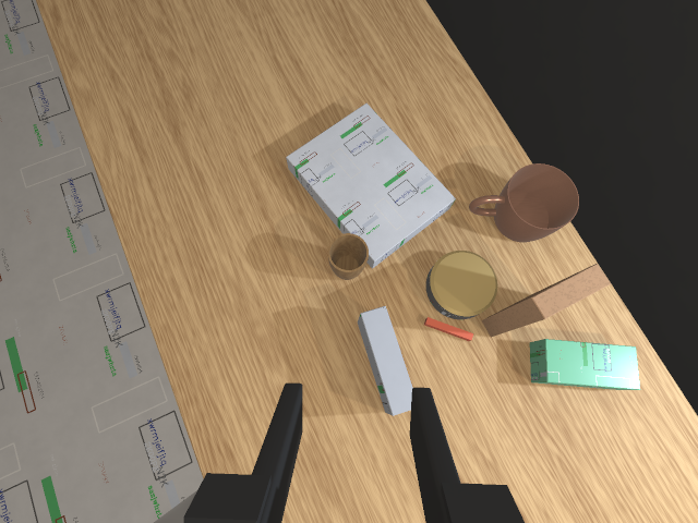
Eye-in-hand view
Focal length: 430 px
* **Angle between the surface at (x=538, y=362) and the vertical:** 0°
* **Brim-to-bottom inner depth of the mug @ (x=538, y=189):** 2.5 in
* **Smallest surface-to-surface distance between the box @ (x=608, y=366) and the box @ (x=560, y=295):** 1.1 in
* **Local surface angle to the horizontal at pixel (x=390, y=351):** 0°
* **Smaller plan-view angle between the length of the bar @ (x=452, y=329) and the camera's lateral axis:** 20°
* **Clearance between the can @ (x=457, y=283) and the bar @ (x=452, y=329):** 0.4 in
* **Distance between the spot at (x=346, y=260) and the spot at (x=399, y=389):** 7.2 in
